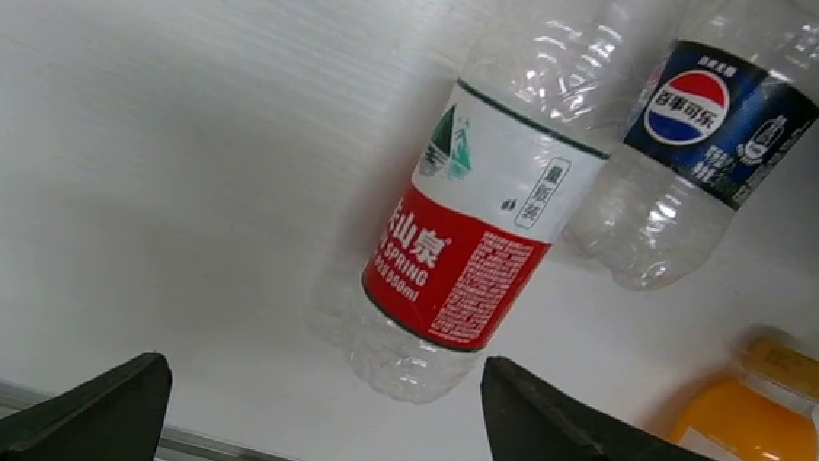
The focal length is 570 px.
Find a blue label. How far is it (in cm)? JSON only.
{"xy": [720, 119], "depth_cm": 19.8}
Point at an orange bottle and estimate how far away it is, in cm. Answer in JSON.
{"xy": [749, 421], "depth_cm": 30.0}
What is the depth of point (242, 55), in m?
0.226
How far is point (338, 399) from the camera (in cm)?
32.5
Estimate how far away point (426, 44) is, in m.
0.227
